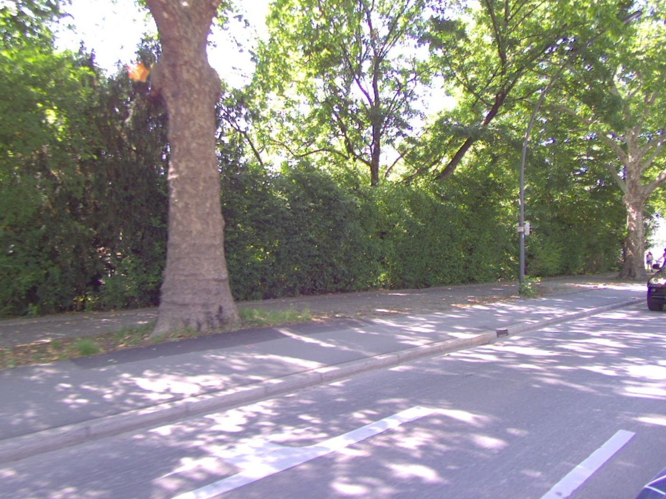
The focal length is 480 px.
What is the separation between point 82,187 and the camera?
9.77 m

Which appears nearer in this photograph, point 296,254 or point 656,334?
point 656,334

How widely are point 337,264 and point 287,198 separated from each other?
9.15ft

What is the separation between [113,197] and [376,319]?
6.06m

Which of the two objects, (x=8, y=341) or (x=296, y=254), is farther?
(x=296, y=254)

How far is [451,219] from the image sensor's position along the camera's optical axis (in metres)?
20.4

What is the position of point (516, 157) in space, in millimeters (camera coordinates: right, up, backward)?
(7053, 3443, -19524)

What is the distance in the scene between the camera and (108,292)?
9.81 meters

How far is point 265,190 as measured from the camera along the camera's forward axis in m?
13.1

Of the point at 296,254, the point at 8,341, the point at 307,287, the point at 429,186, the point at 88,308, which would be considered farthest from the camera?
the point at 429,186

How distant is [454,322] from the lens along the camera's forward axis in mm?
10133

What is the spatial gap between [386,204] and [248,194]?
17.5ft

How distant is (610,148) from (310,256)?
2533 cm

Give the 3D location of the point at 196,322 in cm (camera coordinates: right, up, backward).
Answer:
(-212, -108, -717)

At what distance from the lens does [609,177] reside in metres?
32.1

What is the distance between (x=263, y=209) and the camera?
12.9m

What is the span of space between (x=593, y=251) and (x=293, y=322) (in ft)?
105

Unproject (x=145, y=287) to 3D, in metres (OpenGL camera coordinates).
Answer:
(-4.27, -0.83, -10.43)

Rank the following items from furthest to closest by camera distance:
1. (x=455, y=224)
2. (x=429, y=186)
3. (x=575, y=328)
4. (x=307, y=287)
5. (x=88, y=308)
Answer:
(x=455, y=224)
(x=429, y=186)
(x=307, y=287)
(x=575, y=328)
(x=88, y=308)

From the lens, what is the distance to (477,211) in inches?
808

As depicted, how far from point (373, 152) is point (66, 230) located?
13283 millimetres

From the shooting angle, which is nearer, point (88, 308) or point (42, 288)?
point (42, 288)

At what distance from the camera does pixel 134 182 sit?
33.6 feet
